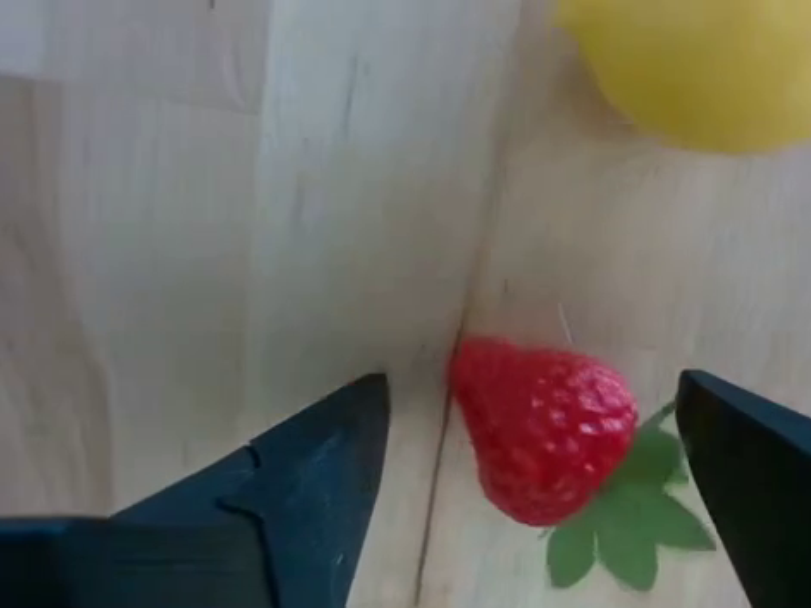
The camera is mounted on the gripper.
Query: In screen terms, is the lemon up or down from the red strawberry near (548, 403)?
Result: Up
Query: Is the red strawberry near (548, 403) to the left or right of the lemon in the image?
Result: Left
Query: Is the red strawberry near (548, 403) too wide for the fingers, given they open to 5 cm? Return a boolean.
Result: False
